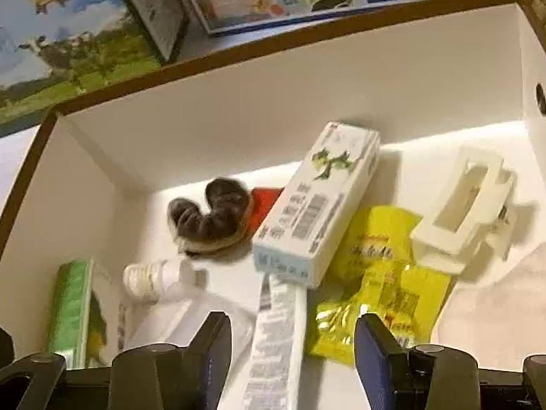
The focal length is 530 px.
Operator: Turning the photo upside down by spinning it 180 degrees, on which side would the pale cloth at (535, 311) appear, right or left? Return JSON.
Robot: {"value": "left"}
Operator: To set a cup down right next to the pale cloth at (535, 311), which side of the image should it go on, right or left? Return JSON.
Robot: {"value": "right"}
